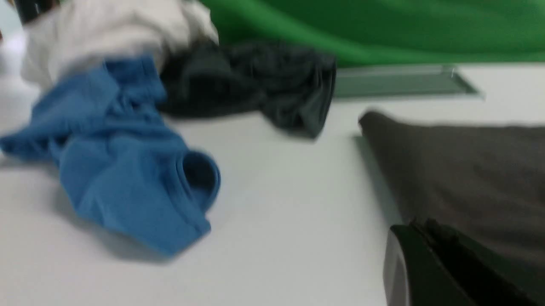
(1) Say the depth of pixel 265,178.
Solution: The range from the camera to pixel 265,178 is 0.411 meters.
(2) Say the depth of pixel 285,148.
Solution: The range from the camera to pixel 285,148 is 0.459 meters.
(3) Say the depth of pixel 399,209.
Solution: The range from the camera to pixel 399,209 is 0.338 meters.
(4) Say the depth of pixel 480,162.
Solution: The range from the camera to pixel 480,162 is 0.397 meters.
(5) Say the depth of pixel 5,236.
Solution: The range from the camera to pixel 5,236 is 0.355 meters.
(6) Say the depth of pixel 93,46.
Solution: The range from the camera to pixel 93,46 is 0.509 meters.
(7) Not the pixel distance, the real one: how far is pixel 265,178 from pixel 5,236?
Solution: distance from pixel 265,178 to pixel 5,236 is roughly 0.249 meters
(8) For this image, is pixel 25,63 less than 0.3 meters away from the camera?
Solution: No
